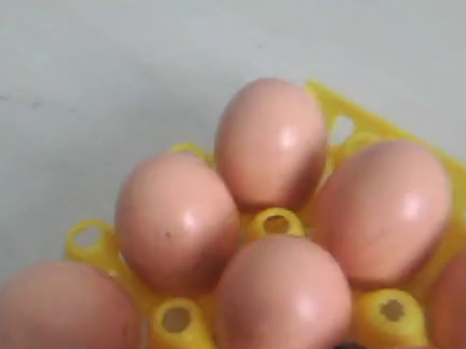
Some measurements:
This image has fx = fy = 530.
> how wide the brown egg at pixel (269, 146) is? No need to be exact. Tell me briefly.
About 38 mm across.
